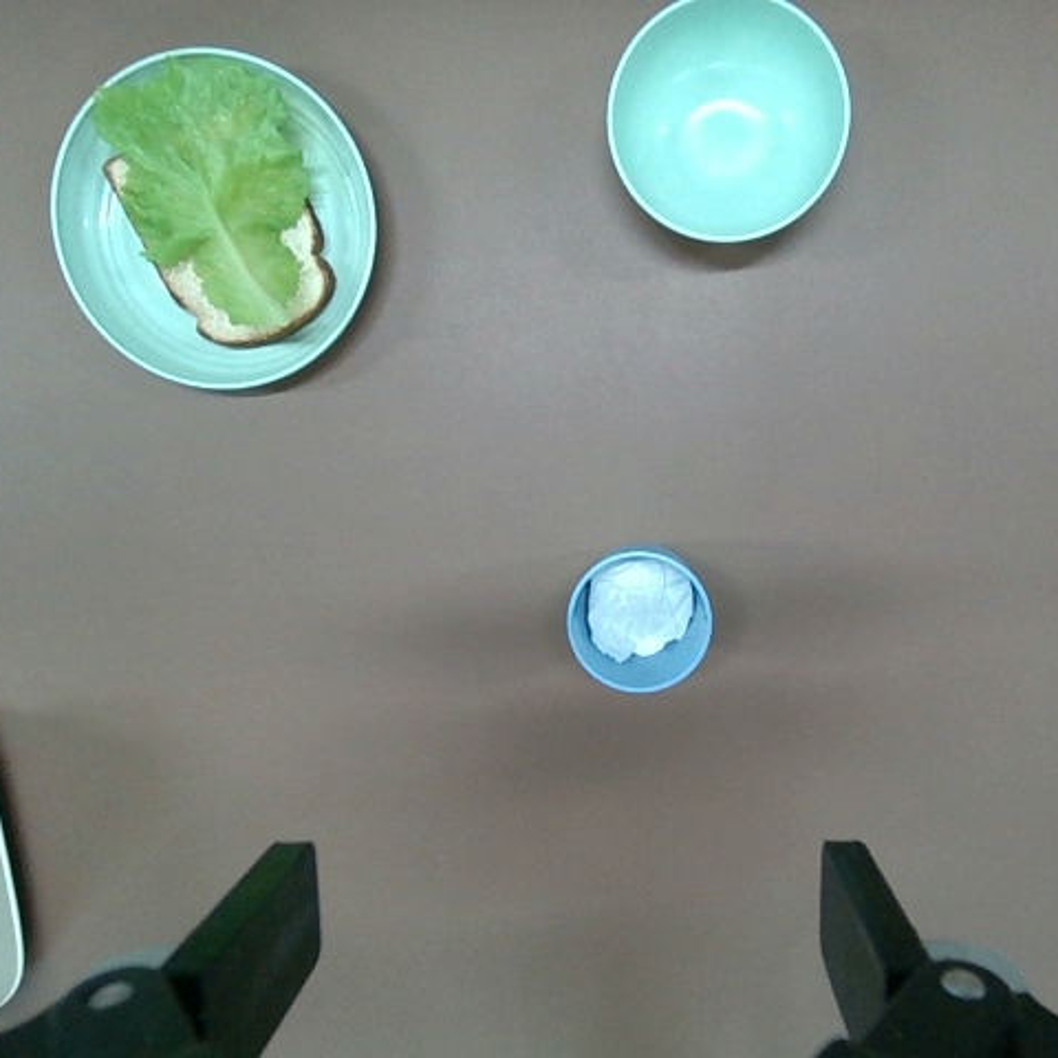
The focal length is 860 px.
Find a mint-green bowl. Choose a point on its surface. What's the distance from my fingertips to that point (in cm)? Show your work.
Where the fingertips would meet: pixel (572, 861), depth ≈ 16.4 cm
Mint-green bowl: pixel (730, 93), depth ≈ 51.1 cm
Ahead = object depth - fingertip depth = 51.1 - 16.4 = 34.7 cm
Right of the fingertips ≈ 7.3 cm
Down from the fingertips ≈ -33.0 cm
Total distance = √(ahead² + right² + down²) = √(34.7² + 7.3² + (-33.0)²) = 48.4 cm
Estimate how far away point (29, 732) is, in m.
0.592
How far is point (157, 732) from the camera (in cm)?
59.0
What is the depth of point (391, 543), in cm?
56.7
